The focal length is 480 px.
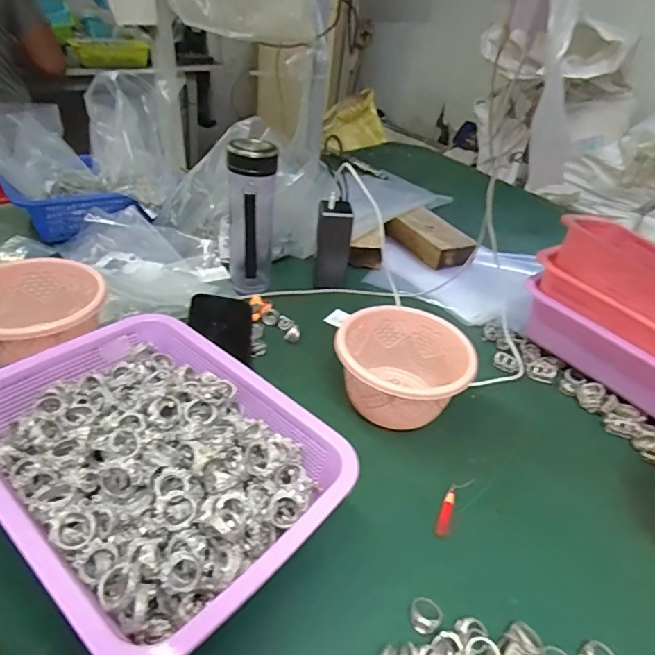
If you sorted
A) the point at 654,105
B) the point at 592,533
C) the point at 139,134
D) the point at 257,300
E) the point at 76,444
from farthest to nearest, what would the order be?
the point at 654,105, the point at 139,134, the point at 257,300, the point at 592,533, the point at 76,444

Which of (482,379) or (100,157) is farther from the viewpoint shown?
(100,157)

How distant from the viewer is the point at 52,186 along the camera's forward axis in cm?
78.4

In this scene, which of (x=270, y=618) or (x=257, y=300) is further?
(x=257, y=300)

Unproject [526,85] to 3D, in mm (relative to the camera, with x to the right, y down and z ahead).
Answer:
(703, -852, 1698)

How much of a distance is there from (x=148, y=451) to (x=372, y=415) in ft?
0.78

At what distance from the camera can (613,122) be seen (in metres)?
1.84

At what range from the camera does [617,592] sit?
421 mm

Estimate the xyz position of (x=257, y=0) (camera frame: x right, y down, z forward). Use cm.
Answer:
(-8.6, -40.0, 58.9)

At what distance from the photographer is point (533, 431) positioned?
568 mm

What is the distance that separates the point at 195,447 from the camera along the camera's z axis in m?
0.40

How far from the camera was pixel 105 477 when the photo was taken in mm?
381

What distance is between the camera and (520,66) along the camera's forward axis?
1662 millimetres

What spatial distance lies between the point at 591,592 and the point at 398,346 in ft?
1.02

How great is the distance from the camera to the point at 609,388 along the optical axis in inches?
24.03

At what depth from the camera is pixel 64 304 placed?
61.1cm

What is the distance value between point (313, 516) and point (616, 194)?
175.0 cm

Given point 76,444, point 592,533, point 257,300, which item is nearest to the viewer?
point 76,444

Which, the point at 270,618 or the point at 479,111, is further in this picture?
the point at 479,111

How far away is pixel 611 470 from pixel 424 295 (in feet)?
1.15

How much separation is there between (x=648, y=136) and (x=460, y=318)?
1325 millimetres

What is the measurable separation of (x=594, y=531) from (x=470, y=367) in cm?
19.3

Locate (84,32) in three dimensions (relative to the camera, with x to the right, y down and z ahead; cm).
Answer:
(-99.5, -121.1, 197.7)
